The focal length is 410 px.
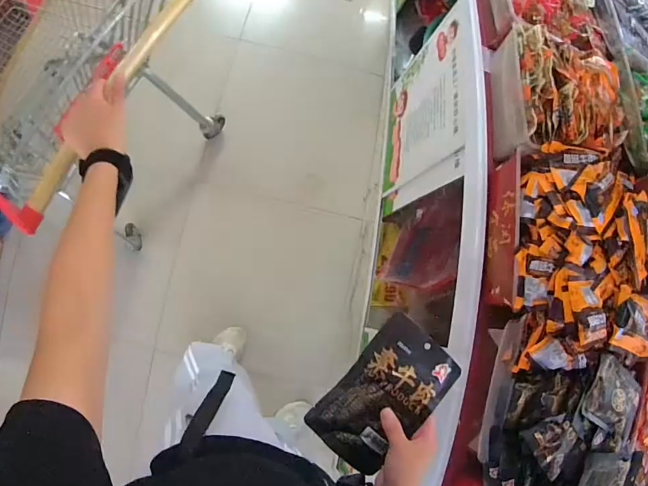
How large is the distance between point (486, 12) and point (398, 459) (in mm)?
907

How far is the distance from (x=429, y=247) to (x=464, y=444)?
74.9 centimetres

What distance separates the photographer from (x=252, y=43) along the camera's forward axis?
1394mm

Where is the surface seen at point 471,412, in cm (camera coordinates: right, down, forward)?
(28.9, 32.7, 71.2)

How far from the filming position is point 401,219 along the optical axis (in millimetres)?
1399

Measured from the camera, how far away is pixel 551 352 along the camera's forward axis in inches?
22.49

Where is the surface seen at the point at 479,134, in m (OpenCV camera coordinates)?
(0.331, -0.218, 0.798)

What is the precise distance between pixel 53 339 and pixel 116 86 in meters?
0.337

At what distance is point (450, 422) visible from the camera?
70.6 centimetres

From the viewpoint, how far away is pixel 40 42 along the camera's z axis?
107.4 cm

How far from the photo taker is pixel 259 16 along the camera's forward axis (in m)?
1.400

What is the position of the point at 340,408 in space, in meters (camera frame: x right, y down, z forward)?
(0.023, 0.196, 0.459)

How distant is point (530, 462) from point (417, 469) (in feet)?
1.016

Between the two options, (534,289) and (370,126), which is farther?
(370,126)

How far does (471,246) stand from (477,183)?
12.4 cm

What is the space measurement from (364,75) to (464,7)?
665mm

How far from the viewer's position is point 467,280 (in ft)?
2.496

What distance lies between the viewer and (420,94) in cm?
116.5

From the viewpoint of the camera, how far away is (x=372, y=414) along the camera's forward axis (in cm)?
44.3
